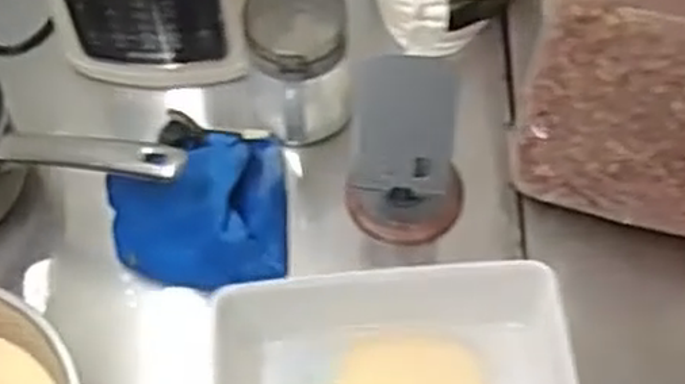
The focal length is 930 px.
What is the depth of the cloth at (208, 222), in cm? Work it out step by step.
Endpoints: (107, 203), (287, 203)
Actual size ~ 13.8 cm
Size in pixels = 287 - 107 = 180 px
Distance from the camera = focal length * actual size / size in pixels = 930 * 13.8 / 180 = 71.3 cm
